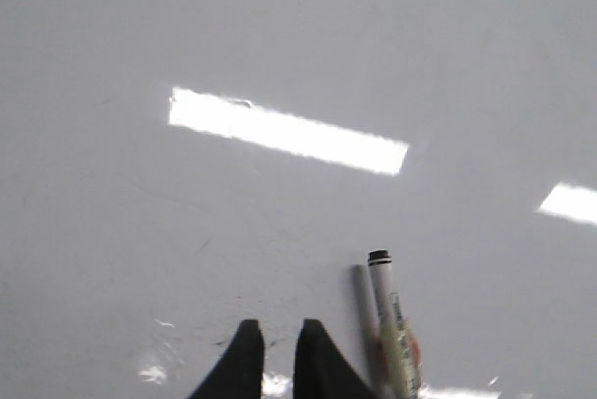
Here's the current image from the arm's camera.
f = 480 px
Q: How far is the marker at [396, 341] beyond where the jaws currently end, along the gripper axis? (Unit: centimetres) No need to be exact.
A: Approx. 16 centimetres.
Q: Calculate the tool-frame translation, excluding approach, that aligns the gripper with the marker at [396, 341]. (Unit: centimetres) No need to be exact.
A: Right: 7 centimetres, down: 11 centimetres.
